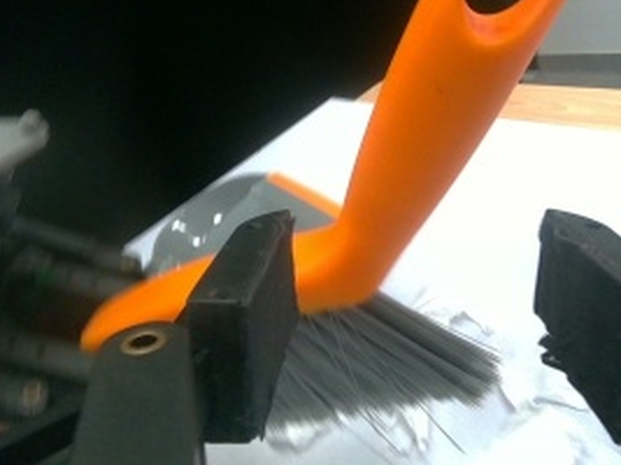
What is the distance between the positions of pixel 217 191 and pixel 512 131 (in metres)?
0.298

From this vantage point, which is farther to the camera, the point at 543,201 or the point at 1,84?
the point at 1,84

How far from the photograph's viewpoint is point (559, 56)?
5.668 ft

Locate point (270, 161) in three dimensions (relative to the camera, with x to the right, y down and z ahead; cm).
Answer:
(-4.2, -8.0, 57.8)

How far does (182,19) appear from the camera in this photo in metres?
0.796

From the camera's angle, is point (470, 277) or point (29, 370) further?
point (470, 277)

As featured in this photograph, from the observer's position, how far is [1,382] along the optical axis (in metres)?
0.166

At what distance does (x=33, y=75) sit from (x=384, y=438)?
2.264 feet

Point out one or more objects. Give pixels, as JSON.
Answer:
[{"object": "bristles", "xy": [380, 366]}]

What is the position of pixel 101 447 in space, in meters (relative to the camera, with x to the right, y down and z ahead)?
(-0.021, 0.021, 0.054)

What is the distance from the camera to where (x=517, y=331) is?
270 millimetres

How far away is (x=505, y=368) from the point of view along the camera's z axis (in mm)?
255

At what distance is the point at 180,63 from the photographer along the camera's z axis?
81.0 cm

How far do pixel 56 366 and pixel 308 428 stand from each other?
0.151m

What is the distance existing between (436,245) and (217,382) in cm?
29.6

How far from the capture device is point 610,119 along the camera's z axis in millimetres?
407

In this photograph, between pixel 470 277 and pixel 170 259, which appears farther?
pixel 170 259

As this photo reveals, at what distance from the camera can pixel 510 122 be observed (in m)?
0.436
